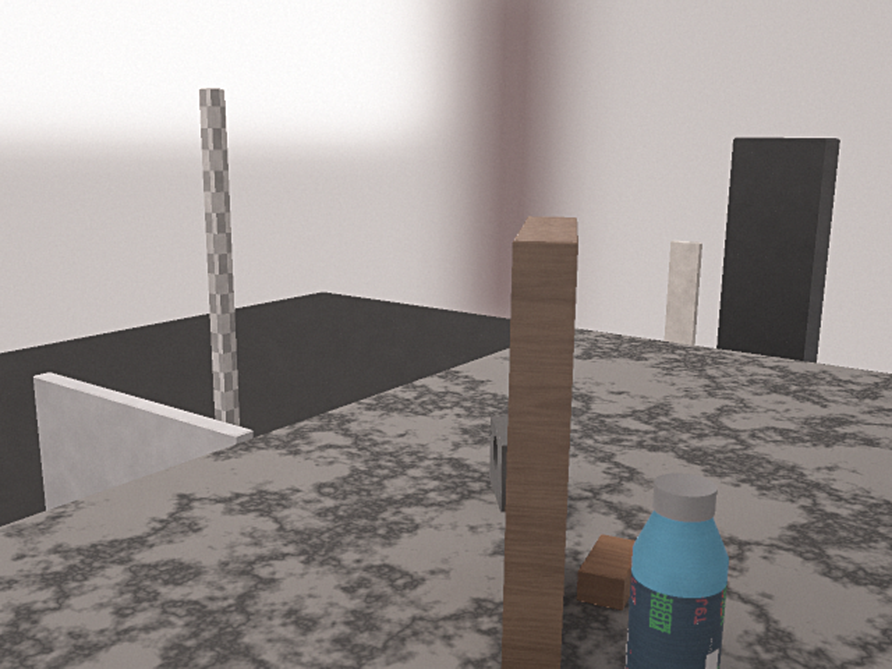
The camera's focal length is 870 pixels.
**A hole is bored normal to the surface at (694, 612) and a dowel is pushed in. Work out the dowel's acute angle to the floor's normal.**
90 degrees

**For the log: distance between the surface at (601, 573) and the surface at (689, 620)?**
12.4 centimetres

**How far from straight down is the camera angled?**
77 degrees

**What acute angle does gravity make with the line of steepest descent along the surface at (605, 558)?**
90 degrees

